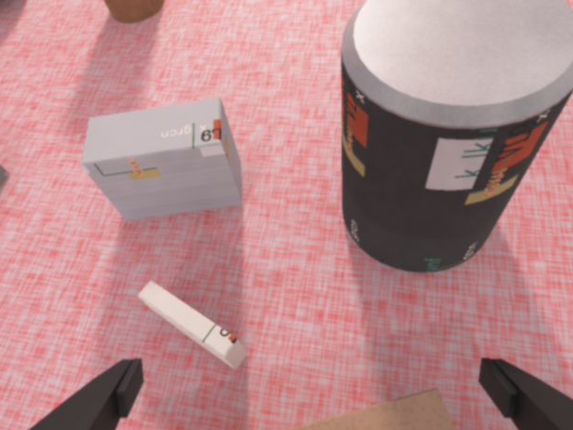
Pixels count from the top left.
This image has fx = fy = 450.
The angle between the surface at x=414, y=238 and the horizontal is 90°.
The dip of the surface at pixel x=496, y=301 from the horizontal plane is 0°.
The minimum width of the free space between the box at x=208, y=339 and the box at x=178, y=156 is 2.0 inches.
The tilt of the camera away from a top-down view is 32°.
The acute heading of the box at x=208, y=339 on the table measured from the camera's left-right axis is 34°.
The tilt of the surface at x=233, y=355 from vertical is 0°.
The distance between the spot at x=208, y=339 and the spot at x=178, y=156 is 3.4 inches.
